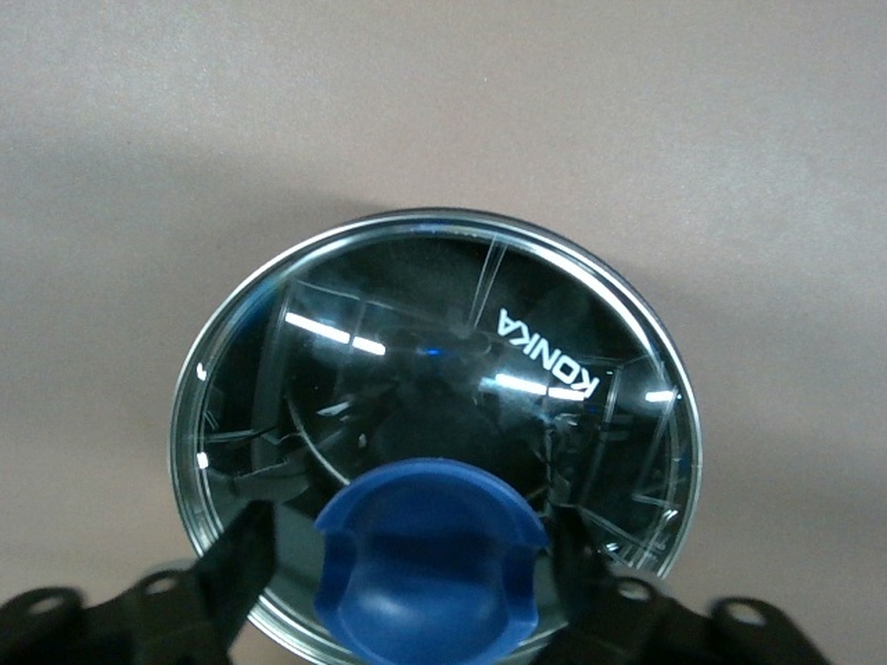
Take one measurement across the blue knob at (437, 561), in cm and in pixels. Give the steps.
Physical size ≈ 5.4 cm
Edge pixels: (323, 561), (537, 561)
Size in the image = 537 - 323 = 214 px
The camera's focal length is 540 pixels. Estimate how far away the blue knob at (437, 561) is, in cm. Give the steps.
Depth = focal length × physical size / size in the image = 540 × 5.4 / 214 = 13.6 cm
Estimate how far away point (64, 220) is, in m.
0.240
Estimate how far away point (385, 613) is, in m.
0.137
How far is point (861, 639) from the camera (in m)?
0.287
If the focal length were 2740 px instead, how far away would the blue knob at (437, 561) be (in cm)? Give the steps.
Depth = focal length × physical size / size in the image = 2740 × 5.4 / 214 = 69.1 cm
